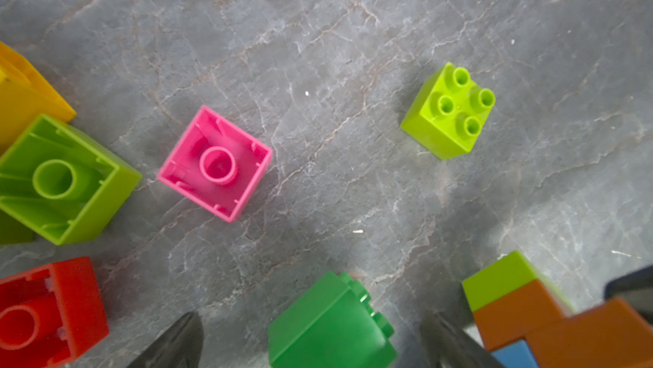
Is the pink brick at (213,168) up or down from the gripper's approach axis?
Up.
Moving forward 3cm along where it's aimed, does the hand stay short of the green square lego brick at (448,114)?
Yes.
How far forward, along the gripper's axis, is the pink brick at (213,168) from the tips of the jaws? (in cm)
3.6cm.
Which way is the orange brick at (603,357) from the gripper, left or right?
Right.
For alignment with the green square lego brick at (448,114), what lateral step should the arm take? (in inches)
2.5in right.
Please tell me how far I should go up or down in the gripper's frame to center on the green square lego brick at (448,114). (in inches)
2.5in up.
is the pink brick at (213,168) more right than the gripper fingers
No.
